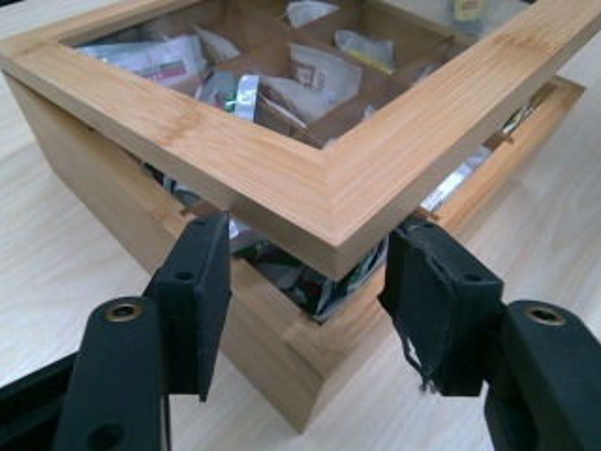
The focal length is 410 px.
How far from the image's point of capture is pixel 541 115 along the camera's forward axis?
214 millimetres

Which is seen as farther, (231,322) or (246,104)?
(246,104)

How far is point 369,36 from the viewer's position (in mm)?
294

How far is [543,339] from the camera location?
63 mm

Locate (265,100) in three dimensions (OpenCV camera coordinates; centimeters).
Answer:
(-1.9, -6.6, 21.5)

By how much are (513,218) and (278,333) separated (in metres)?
0.20

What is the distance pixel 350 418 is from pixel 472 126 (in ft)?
0.45

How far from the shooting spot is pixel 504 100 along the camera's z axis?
0.406 feet

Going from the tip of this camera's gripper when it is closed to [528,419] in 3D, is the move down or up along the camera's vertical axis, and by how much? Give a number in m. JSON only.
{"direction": "down", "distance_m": 0.023}

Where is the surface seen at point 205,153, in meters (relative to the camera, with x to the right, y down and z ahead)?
(-0.026, -0.020, 0.109)

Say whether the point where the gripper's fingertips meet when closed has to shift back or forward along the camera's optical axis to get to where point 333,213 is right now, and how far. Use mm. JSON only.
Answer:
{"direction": "back", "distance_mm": 26}

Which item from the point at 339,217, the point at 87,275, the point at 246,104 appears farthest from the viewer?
the point at 87,275

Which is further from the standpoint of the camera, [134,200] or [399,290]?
[134,200]

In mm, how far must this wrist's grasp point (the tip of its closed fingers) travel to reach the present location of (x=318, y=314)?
31

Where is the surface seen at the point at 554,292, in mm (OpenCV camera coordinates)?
(143, 38, 238)

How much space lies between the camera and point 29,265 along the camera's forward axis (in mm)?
217

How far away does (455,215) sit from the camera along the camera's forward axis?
0.549 ft

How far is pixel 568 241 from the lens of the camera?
262mm

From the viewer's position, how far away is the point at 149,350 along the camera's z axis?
2.35 inches

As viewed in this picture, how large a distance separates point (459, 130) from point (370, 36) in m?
0.22

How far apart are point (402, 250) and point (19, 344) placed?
19.5 centimetres

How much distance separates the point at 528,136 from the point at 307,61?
127 millimetres

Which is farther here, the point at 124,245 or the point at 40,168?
the point at 40,168

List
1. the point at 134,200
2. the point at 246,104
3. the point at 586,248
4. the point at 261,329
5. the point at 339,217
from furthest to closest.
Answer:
1. the point at 586,248
2. the point at 246,104
3. the point at 134,200
4. the point at 261,329
5. the point at 339,217

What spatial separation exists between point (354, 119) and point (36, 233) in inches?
7.65

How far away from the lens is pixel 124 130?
136 millimetres

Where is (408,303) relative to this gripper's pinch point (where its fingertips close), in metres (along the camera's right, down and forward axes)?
(0.021, 0.010, -0.023)
